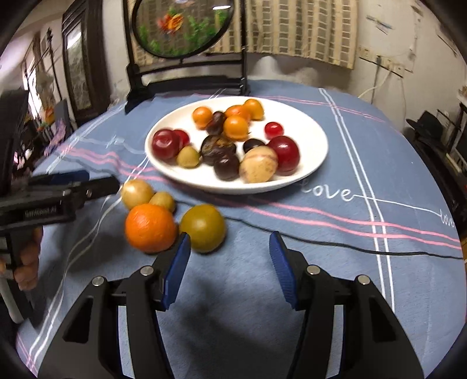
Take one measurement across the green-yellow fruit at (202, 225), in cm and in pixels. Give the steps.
Real span ~ 3.8 cm
Opposite edges: (190, 208), (218, 247)
Apparent span = sqrt((218 - 190)**2 + (247 - 208)**2) = 48 px
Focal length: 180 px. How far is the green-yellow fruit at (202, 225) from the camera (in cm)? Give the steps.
Depth = focal length * real span / apparent span = 180 * 3.8 / 48 = 14.2 cm
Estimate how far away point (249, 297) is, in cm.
11.8
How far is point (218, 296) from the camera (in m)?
0.12
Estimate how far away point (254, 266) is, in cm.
13.6
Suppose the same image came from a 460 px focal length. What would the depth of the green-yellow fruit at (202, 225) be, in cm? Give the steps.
Depth = focal length * real span / apparent span = 460 * 3.8 / 48 = 36.4 cm
